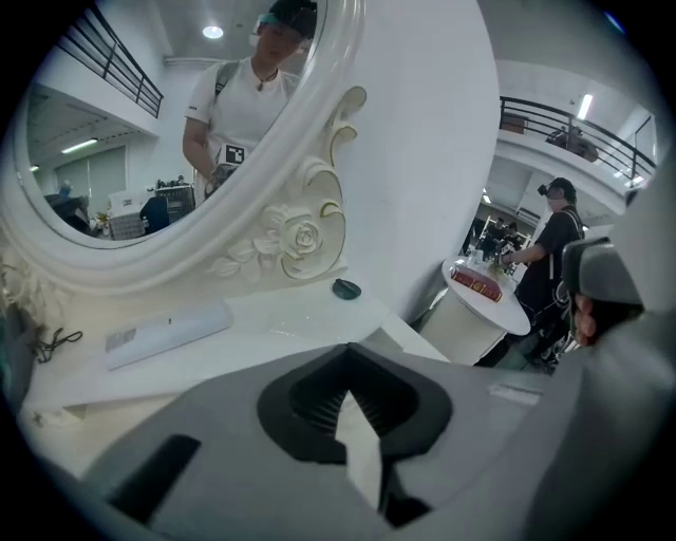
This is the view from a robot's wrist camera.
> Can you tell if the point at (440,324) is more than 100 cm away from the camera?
No
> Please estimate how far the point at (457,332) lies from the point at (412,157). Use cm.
Roughly 79.4 cm
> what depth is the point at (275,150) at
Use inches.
Roughly 5.7 in
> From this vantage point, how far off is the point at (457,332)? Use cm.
Roughly 66.6 cm
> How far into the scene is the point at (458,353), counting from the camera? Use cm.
Roughly 67.3 cm
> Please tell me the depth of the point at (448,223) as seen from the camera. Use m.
Roughly 0.715 m
